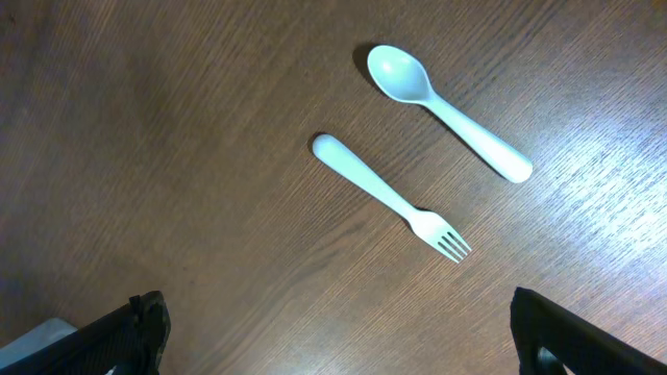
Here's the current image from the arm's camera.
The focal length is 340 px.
**Question:** Check whether the end effector's approach axis comes within 3.4 cm of the spoon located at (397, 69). Write 1 for yes and 0 for no.
**Answer:** 0

**Question:** How far does the camera sit from the spoon? Use cm.
**Answer:** 25.9

**Question:** In which lateral direction, left or right, does the white fork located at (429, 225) sit relative to the gripper?
**Answer:** right

**Question:** If we only count the gripper's forward direction, how far is the white fork from the fingertips? Use cm.
**Answer:** 18.0

